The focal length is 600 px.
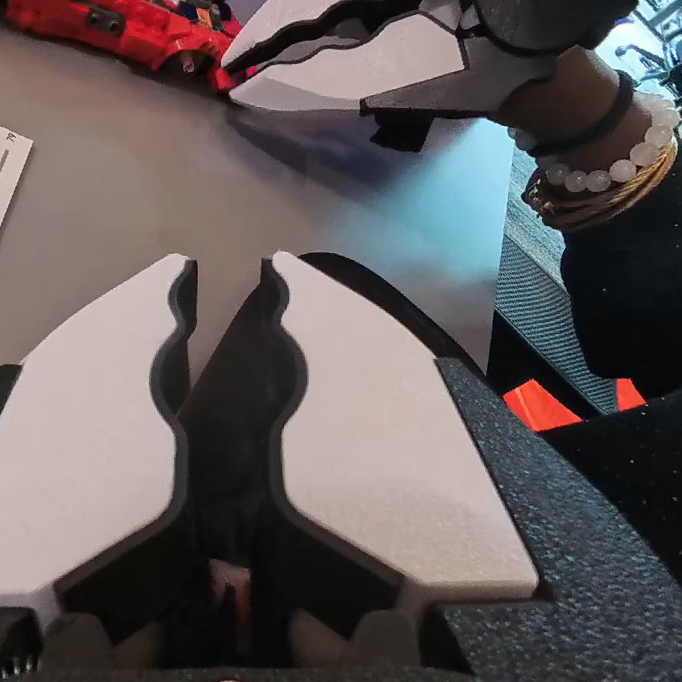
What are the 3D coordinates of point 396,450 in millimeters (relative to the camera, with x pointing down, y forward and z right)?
(14, 83, 6)

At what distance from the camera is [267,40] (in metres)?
0.234

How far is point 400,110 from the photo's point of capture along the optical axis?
0.777 ft

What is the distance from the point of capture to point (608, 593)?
0.071 meters

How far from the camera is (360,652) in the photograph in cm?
6.1

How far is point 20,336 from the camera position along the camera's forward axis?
15.8 cm

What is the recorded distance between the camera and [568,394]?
44.4cm

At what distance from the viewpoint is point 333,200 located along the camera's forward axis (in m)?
0.291

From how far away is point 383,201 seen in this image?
321 millimetres

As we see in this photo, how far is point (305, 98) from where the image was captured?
0.237 meters
